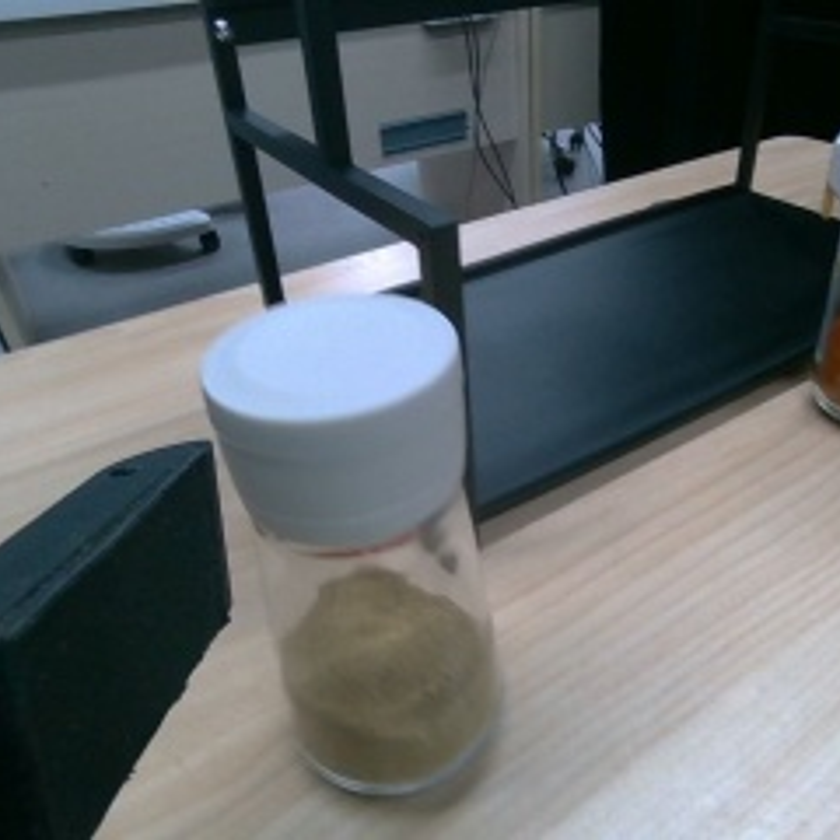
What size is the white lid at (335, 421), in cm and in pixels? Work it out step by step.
Actual span ~ 5.8 cm
Opposite edges: (217, 430), (462, 413)
Apparent span = sqrt((462 - 217)**2 + (430 - 413)**2) = 246 px
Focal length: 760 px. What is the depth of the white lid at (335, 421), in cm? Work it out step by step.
Distance = focal length * actual span / apparent span = 760 * 5.8 / 246 = 17.9 cm
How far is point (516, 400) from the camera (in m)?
0.416
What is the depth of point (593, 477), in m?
0.375
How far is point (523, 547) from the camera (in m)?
0.338
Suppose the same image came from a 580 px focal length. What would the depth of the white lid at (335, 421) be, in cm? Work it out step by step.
Distance = focal length * actual span / apparent span = 580 * 5.8 / 246 = 13.7 cm
